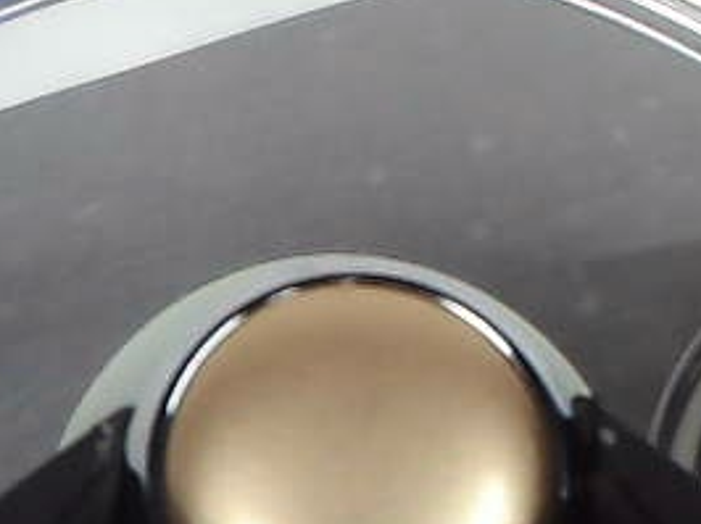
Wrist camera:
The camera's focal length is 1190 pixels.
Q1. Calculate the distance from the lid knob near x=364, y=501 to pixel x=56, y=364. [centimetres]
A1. 60.1 cm

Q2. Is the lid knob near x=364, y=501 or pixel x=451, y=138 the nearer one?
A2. The lid knob near x=364, y=501

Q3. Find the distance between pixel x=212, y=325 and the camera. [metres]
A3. 0.116 m

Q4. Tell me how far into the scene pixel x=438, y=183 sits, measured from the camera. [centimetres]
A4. 69.5 cm

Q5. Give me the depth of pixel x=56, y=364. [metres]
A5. 0.682 m

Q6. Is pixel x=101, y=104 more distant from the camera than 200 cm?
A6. No

